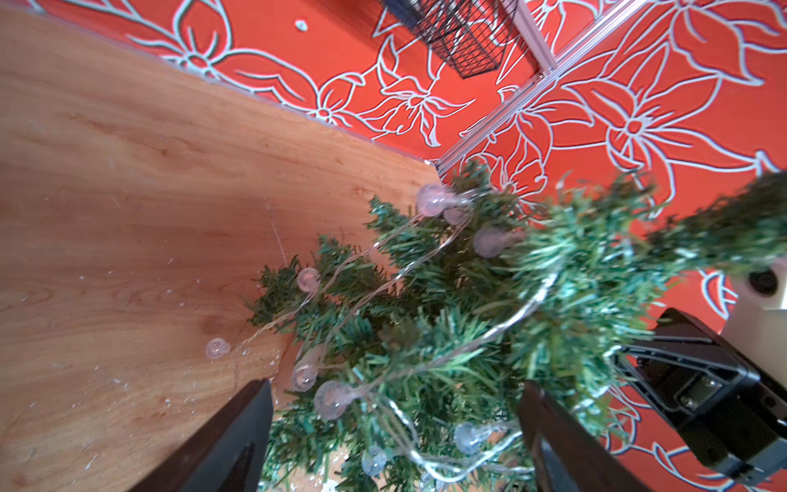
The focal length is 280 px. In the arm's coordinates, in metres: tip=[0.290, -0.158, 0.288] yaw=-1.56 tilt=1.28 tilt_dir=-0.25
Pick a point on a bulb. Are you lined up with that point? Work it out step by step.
Bulb: at (310, 274)
Where the gripper would land if lowered vertically: (280, 430)
Offset right in the picture ~ -0.005 m, after correcting for the viewing angle (in raw pixels, the point is right of the landing spot)
Offset up in the picture ~ 0.093 m
Picture right, in the arm's axes = (cos(yaw), sin(yaw)) = (cos(-1.56), sin(-1.56)) = (0.011, -1.000)
Picture up, in the arm's axes = (-sin(yaw), cos(yaw)) = (1.000, 0.011)
Move = offset right * picture right + offset up * picture up = -0.005 * (0.011, -1.000) + 0.093 * (1.000, 0.011) = (0.093, 0.006) m
Target = tip + move = (0.290, -0.158) + (0.093, 0.006) = (0.383, -0.152) m
Length of the move = sqrt(0.093**2 + 0.006**2) = 0.093 m
Lined up (within 0.02 m)? 0.093 >= 0.02, so no
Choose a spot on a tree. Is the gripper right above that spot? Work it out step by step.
Tree: at (572, 255)
Where the gripper would land if lowered vertically: (280, 430)
Offset right in the picture ~ 0.051 m
Offset up in the picture ~ 0.048 m
Picture right, in the arm's axes = (cos(yaw), sin(yaw)) = (cos(-1.56), sin(-1.56)) = (0.011, -1.000)
Picture up, in the arm's axes = (-sin(yaw), cos(yaw)) = (1.000, 0.011)
Move = offset right * picture right + offset up * picture up = 0.051 * (0.011, -1.000) + 0.048 * (1.000, 0.011) = (0.049, -0.050) m
Target = tip + move = (0.290, -0.158) + (0.049, -0.050) = (0.339, -0.208) m
Length of the move = sqrt(0.049**2 + (-0.050)**2) = 0.070 m
Lined up (within 0.02 m)? 0.070 >= 0.02, so no
